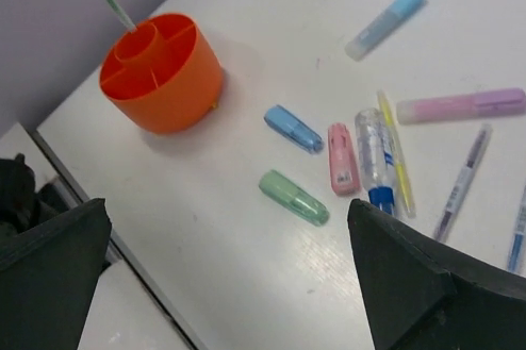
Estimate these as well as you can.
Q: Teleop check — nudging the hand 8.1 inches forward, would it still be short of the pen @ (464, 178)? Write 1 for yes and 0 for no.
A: 0
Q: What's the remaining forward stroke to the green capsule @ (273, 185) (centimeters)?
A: ~18.8 centimeters
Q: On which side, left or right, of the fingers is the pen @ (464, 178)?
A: Right
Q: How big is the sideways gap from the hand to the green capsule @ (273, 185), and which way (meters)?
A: 0.036 meters right
